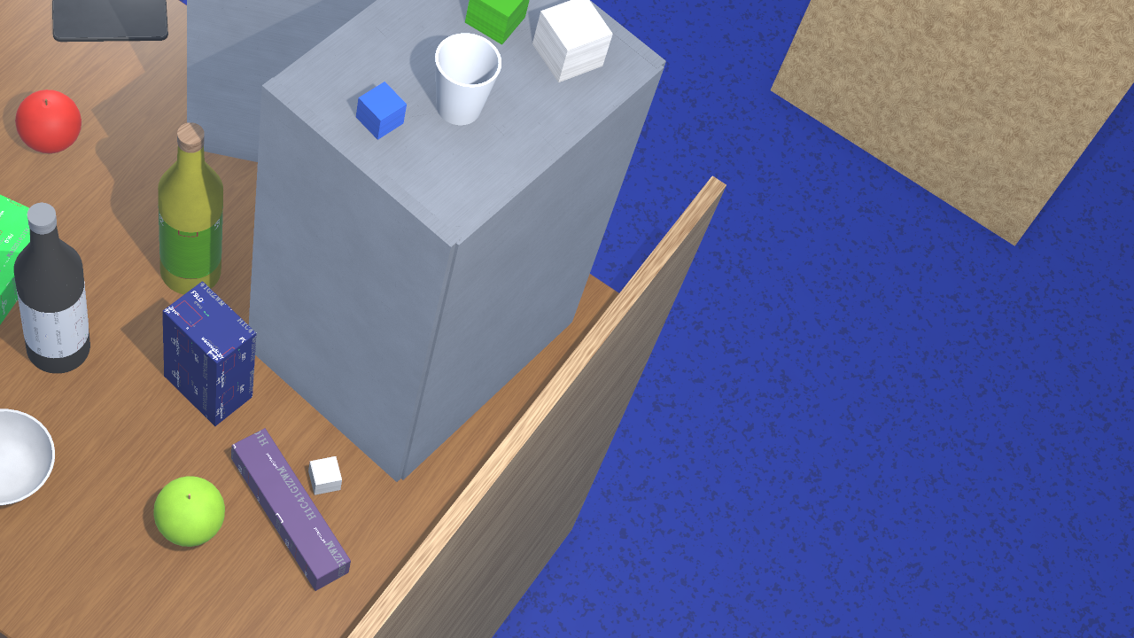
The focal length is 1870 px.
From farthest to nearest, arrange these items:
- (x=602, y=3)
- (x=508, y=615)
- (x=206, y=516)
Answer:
(x=602, y=3) → (x=508, y=615) → (x=206, y=516)

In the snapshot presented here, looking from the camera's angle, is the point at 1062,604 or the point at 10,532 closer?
the point at 10,532

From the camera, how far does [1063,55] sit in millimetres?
3108

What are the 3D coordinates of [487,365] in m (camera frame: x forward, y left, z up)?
(2.220, 0.094, -0.055)

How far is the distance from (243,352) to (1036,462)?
1659mm

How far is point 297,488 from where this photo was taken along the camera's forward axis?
86.66 inches

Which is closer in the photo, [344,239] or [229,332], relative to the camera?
[344,239]

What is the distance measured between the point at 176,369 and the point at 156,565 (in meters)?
0.237

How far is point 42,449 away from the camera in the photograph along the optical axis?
2.194m

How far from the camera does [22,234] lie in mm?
2282

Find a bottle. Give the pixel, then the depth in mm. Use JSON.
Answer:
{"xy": [190, 216], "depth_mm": 2188}

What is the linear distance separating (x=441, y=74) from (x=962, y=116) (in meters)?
1.753

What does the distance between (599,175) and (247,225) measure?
0.582m

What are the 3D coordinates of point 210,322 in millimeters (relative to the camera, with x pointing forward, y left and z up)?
(2147, 410, -4)

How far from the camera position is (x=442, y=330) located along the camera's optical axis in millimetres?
1959

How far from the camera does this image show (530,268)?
207.5cm

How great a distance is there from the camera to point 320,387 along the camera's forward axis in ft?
7.366

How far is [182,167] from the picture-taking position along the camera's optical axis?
214.4cm

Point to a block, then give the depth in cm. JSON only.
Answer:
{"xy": [571, 38], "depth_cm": 188.1}
